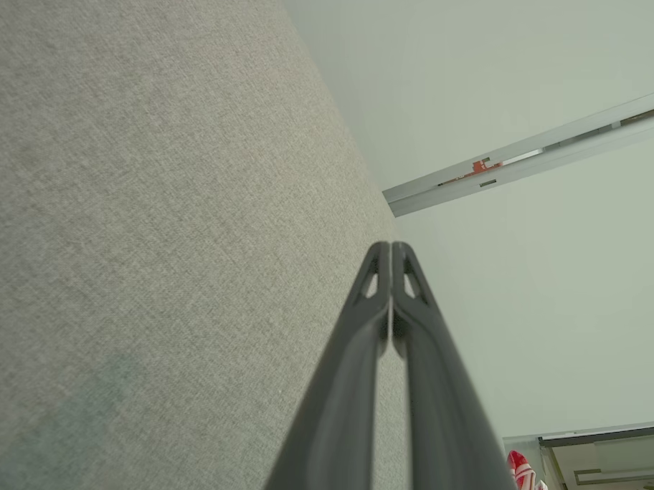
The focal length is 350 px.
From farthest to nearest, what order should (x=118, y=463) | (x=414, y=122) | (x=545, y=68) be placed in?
(x=414, y=122) > (x=545, y=68) > (x=118, y=463)

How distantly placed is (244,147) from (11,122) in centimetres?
11.9

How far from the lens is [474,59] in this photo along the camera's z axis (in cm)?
59.2

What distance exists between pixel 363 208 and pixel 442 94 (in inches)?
16.21

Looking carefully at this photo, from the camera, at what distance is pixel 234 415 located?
0.186 metres

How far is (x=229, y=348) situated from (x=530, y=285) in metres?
0.833

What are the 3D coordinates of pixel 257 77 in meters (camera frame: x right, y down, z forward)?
(-0.054, -0.132, 0.277)

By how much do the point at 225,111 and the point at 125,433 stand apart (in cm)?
18.5

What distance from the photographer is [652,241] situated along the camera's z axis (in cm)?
65.3

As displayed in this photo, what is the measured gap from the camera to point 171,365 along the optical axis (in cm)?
16.8

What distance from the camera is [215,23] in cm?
25.6

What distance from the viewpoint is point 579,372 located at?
0.914 meters

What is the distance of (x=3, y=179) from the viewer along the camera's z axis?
0.136 m

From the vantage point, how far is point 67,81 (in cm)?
16.2

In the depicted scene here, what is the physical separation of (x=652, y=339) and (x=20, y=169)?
118.4 cm

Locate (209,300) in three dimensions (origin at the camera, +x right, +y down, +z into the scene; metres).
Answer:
(-0.059, 0.028, 0.190)

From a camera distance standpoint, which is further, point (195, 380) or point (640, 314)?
point (640, 314)

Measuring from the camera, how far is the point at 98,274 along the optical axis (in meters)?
0.154

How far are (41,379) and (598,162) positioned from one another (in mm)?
822

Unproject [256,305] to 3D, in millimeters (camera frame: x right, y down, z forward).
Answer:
(-40, 35, 212)

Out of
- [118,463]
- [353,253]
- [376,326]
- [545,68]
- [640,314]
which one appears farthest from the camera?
[640,314]

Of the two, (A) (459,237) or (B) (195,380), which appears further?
(A) (459,237)

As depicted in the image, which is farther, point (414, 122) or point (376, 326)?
point (414, 122)
